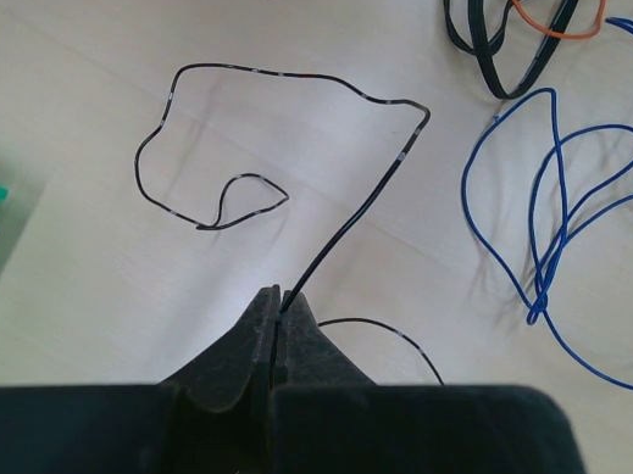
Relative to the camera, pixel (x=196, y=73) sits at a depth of 23.8 cm.
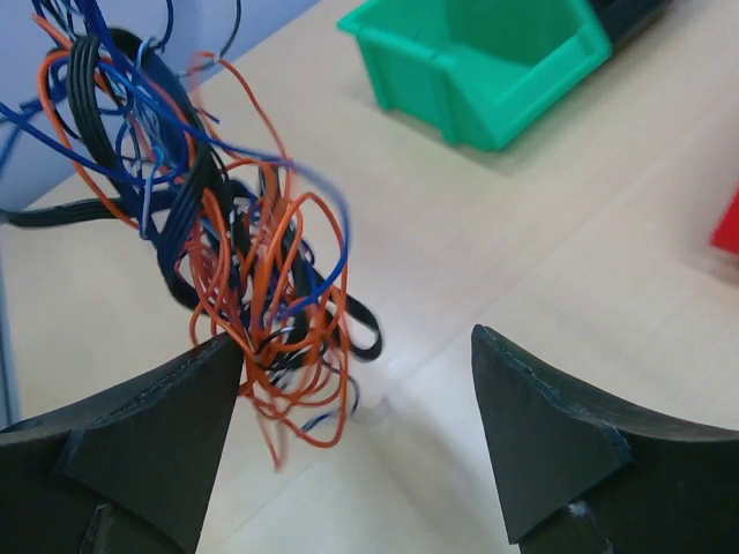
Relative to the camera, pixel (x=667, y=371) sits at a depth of 22.8 cm.
